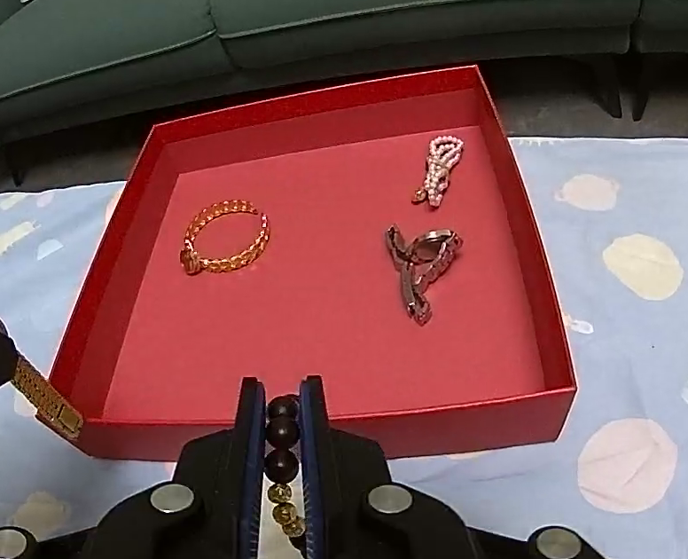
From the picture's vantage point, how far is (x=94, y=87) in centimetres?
90.2

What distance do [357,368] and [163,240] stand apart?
0.17 m

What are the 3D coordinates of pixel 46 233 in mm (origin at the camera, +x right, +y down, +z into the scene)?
(-239, -35, 393)

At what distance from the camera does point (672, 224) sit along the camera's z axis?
0.918 ft

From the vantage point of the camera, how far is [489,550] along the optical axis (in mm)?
70

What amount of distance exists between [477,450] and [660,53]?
0.90 metres

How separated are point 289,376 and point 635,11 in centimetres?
80.6

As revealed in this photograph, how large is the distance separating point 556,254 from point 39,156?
1.47 meters

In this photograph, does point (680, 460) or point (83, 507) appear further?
point (83, 507)

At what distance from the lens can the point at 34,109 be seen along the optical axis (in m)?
0.96

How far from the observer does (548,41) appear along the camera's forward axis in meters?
0.78

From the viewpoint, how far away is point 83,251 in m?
0.38

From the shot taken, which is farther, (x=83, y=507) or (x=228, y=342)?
(x=228, y=342)

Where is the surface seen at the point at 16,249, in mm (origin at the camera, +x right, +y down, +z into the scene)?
(-271, -22, 395)

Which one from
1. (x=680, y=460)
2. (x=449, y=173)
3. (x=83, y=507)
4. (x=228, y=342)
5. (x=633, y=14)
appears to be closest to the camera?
(x=680, y=460)

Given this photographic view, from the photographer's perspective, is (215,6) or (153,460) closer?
(153,460)

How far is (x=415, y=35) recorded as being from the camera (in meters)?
0.78

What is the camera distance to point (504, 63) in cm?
110.2

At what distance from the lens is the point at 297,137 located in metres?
0.38

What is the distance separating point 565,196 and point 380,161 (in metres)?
0.13

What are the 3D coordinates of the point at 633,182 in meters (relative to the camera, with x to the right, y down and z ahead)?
(0.184, -0.058, 0.306)

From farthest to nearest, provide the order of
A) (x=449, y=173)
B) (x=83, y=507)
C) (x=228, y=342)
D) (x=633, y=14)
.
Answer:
(x=633, y=14)
(x=449, y=173)
(x=228, y=342)
(x=83, y=507)

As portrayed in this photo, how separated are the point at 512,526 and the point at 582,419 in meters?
0.06
